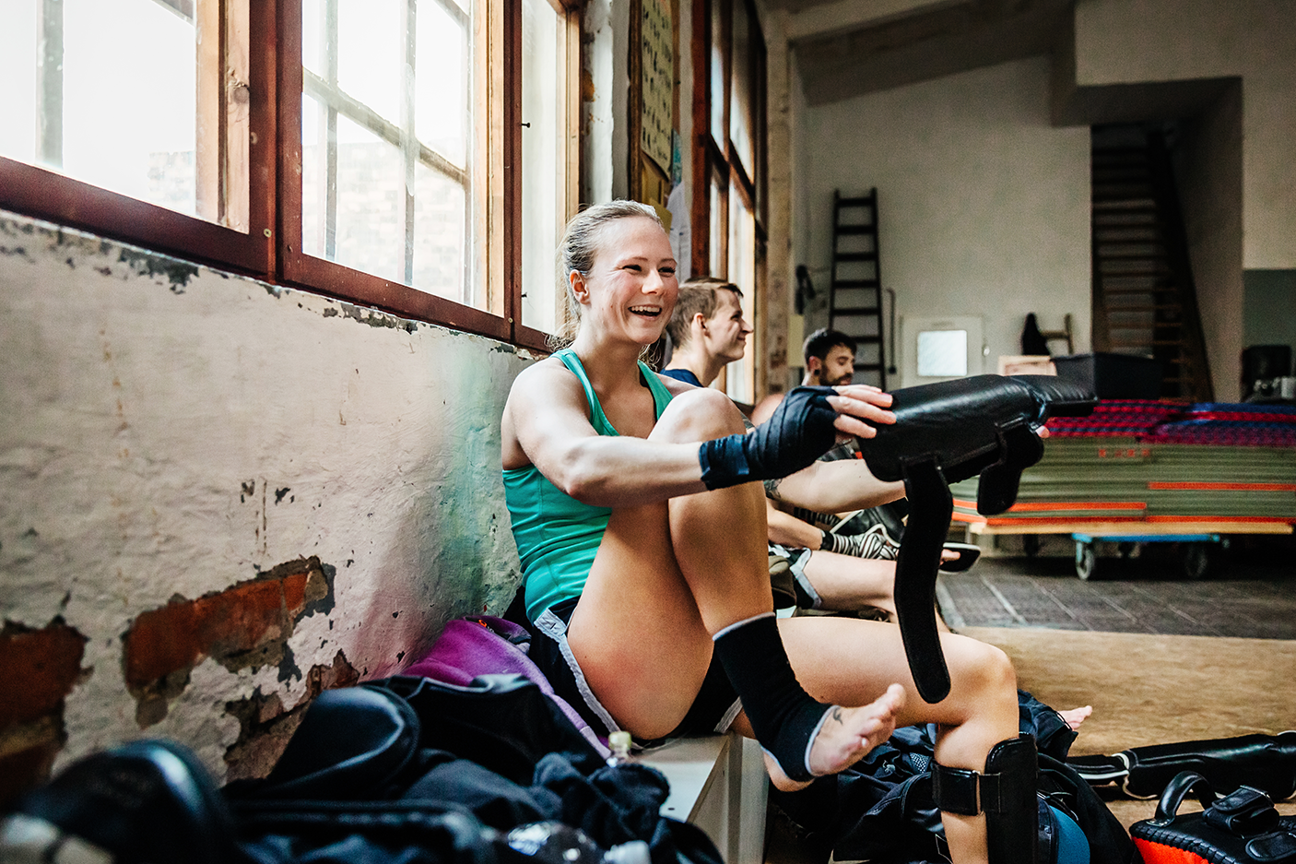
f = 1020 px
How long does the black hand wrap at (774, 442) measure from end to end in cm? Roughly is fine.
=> Probably 16 centimetres.
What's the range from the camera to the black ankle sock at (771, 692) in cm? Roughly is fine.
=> 117 centimetres, roughly.
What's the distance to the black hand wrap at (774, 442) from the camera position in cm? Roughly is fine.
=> It's 107 centimetres away.
